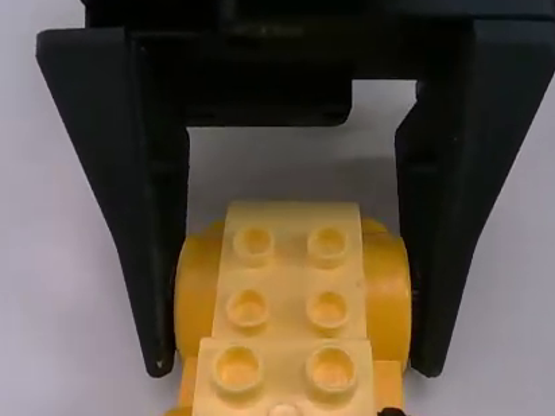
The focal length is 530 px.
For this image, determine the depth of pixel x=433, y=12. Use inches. Approx. 4.2 inches
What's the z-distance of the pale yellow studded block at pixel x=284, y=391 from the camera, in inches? Approx. 3.6 inches
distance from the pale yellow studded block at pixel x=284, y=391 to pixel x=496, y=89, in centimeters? Approx. 7.2 centimeters
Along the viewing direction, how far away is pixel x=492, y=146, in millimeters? Approx. 110 millimeters
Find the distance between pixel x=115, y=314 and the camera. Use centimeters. Approx. 15.3 centimeters
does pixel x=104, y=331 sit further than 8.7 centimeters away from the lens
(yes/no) Yes
